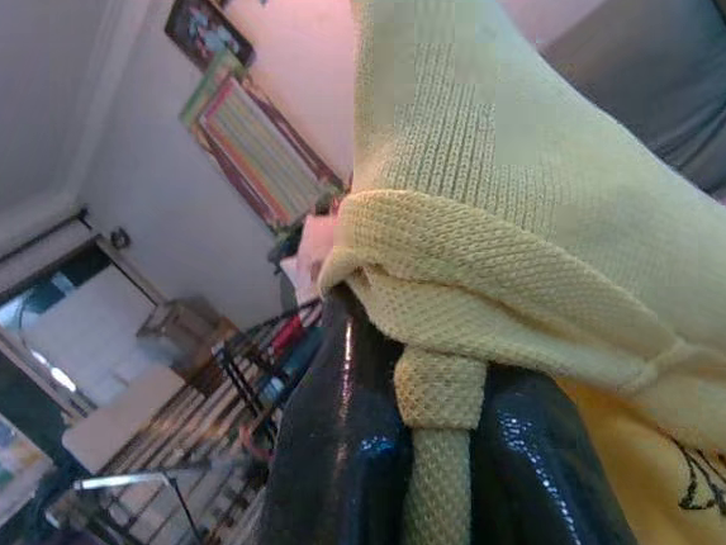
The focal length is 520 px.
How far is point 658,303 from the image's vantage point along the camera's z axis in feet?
0.287

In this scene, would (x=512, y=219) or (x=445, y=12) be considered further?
(x=445, y=12)

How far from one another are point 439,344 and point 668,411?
6.3 centimetres

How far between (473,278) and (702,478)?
0.074m

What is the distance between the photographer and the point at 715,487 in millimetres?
98

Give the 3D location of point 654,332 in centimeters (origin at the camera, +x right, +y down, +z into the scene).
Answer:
(4.9, 1.0, 8.4)

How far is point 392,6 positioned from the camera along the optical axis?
0.098 m

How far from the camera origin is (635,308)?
0.078 m

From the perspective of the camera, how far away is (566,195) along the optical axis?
8.0cm

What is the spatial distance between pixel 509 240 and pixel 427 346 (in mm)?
18

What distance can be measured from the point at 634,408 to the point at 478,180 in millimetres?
59

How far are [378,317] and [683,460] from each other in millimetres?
75

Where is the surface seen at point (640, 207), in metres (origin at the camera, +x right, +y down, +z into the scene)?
(0.048, -0.011, 0.087)

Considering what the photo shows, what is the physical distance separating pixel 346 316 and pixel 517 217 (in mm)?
29

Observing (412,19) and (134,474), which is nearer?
(412,19)

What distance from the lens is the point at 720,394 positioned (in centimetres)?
9.7

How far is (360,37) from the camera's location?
0.346ft

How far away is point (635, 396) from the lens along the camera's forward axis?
93mm

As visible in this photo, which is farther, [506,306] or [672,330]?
[672,330]

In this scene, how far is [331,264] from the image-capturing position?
82 millimetres

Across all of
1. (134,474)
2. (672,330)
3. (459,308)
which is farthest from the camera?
(134,474)

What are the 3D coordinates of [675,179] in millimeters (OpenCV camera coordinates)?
(63, -19, 101)

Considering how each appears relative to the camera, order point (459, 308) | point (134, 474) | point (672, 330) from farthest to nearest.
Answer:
point (134, 474), point (672, 330), point (459, 308)
